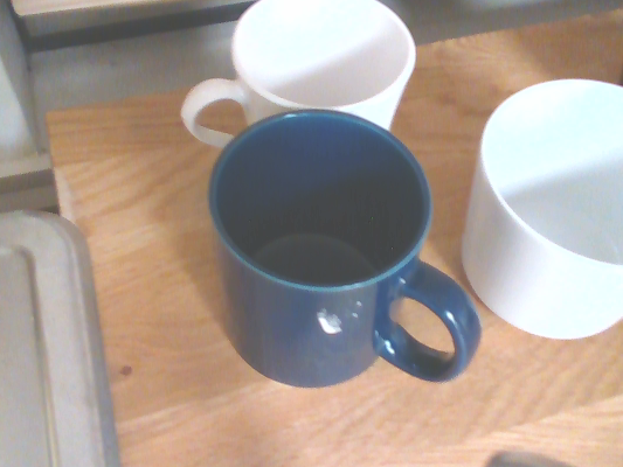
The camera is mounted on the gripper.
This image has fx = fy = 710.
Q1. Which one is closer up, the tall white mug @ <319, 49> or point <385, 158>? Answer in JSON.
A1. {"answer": "point <385, 158>"}

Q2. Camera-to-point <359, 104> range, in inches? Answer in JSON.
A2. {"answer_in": 12}

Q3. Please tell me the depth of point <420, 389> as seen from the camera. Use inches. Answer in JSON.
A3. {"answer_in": 12}

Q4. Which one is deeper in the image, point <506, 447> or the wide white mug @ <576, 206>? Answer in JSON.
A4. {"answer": "wide white mug @ <576, 206>"}

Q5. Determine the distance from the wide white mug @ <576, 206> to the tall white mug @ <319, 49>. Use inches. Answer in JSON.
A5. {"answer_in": 6}

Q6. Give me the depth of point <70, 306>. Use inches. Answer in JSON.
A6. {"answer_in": 13}

